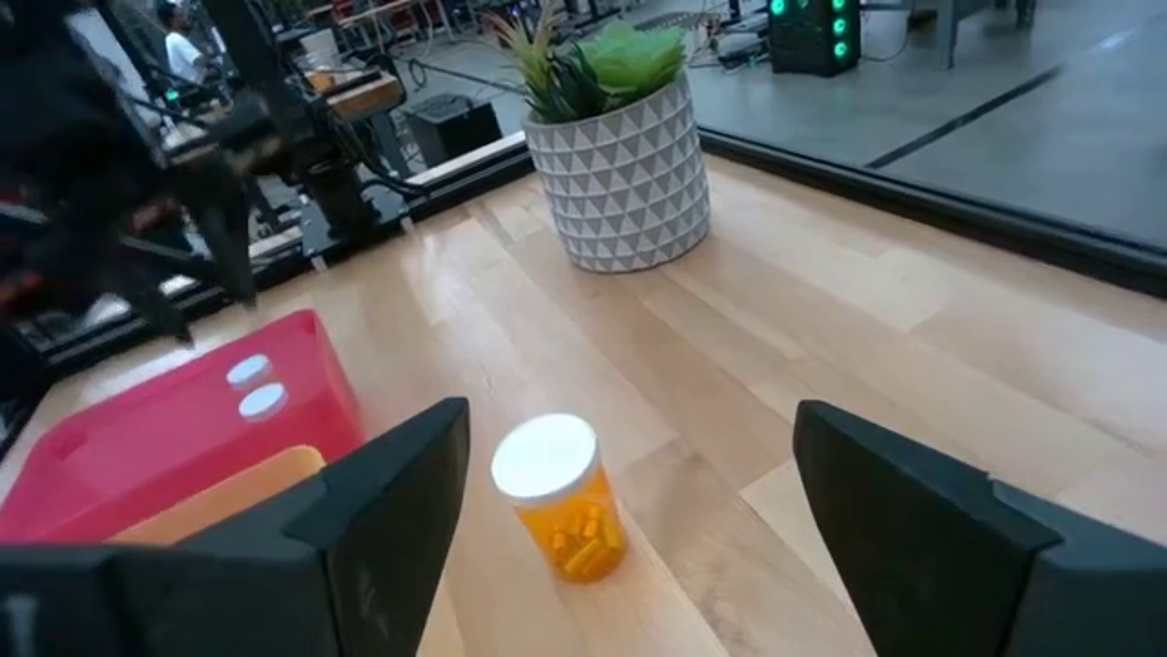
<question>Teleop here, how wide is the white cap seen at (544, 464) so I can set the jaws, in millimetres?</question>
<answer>Roughly 45 millimetres</answer>
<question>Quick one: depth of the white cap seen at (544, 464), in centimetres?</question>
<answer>Roughly 23.7 centimetres</answer>
